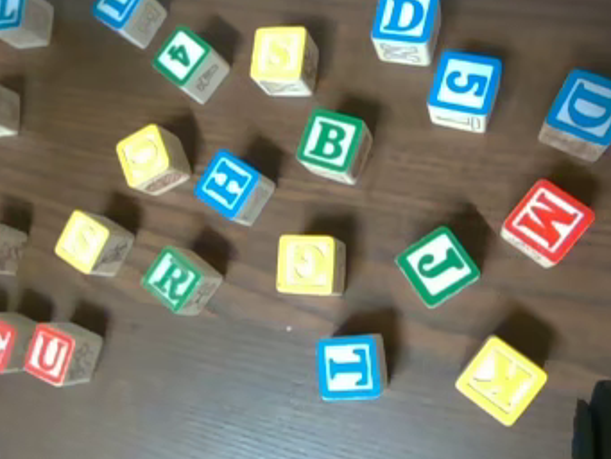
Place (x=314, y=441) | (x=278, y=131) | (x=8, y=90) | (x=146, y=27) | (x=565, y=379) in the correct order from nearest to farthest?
(x=565, y=379) < (x=314, y=441) < (x=278, y=131) < (x=146, y=27) < (x=8, y=90)

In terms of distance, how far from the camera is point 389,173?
330mm

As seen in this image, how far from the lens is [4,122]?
1.292 feet

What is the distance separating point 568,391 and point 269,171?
0.198 meters

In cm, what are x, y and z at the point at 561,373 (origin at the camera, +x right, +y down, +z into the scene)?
(12.6, 7.1, 29.3)

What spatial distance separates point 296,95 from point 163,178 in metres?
0.093

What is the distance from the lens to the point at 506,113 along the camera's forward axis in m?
0.318

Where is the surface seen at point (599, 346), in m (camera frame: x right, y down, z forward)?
(0.143, 0.057, 0.290)

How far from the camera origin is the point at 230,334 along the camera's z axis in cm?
34.3

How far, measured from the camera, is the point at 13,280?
1.285ft

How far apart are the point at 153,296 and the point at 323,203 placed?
4.82 inches

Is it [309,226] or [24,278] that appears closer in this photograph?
[309,226]

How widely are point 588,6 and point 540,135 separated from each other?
0.253 feet

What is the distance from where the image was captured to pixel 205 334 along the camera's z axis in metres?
0.347

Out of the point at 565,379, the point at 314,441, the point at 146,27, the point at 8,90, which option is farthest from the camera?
the point at 8,90

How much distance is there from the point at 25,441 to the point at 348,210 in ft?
0.859

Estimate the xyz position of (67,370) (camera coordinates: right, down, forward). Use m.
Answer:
(-0.143, 0.084, 0.339)

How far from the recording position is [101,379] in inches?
14.29

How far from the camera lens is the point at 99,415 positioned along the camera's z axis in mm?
360

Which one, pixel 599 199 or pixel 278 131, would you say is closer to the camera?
pixel 599 199

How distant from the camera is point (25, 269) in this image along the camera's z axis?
1.279 ft

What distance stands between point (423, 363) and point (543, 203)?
10.2 centimetres

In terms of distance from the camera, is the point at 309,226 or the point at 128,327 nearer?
the point at 309,226
